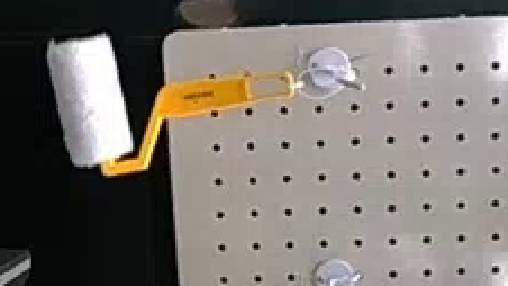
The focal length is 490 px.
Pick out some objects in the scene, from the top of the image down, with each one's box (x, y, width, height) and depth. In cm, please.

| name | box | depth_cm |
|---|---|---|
| yellow paint roller | [47, 34, 252, 144] | 34.6 |
| white pegboard hook | [297, 47, 69, 52] | 39.7 |

